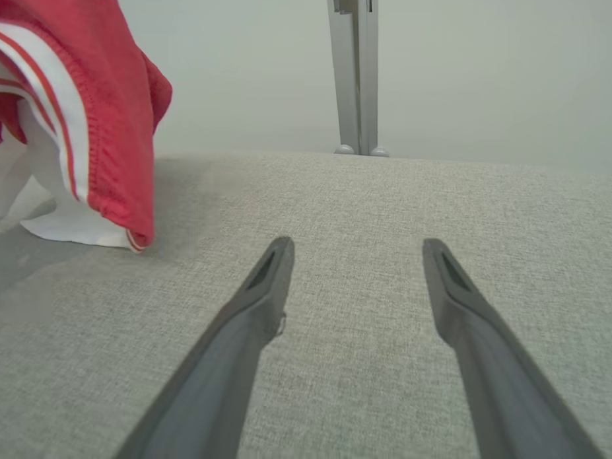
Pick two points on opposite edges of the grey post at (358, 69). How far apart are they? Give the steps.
Real span: about 7.8 cm
Edges: (333, 71), (378, 68)
Span in pixels = sqrt((378 - 333)^2 + (71 - 68)^2) = 45 px
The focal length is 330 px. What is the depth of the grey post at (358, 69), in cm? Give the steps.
Depth = focal length * real span / span in pixels = 330 * 7.8 / 45 = 57.2 cm
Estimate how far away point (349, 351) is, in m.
0.157
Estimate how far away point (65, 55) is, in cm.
17.1
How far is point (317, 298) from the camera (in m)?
0.182
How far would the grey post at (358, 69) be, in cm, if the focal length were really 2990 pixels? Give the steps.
Depth = focal length * real span / span in pixels = 2990 * 7.8 / 45 = 518.3 cm
